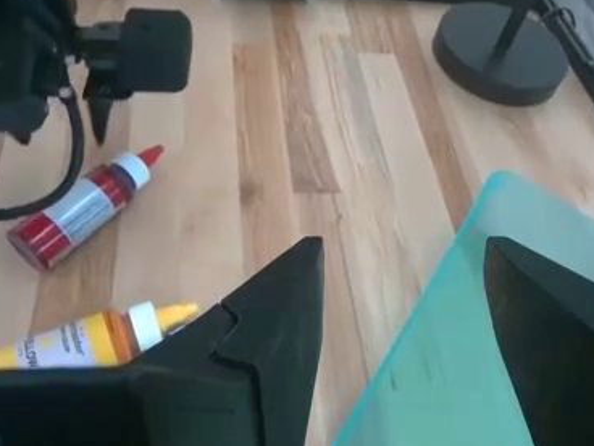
Input: Robot, how far forward along the gripper's axis is the red bottle at (79, 215) from your fingertips? Measure in centimetres.
Output: 21.9 cm
Input: How long is a straight line from the fingertips to the yellow bottle at (79, 338)? Measure in centimetres.
Output: 26.2 cm
Input: Would the gripper have to move left or right to meet the red bottle at (79, 215)?
Output: Left
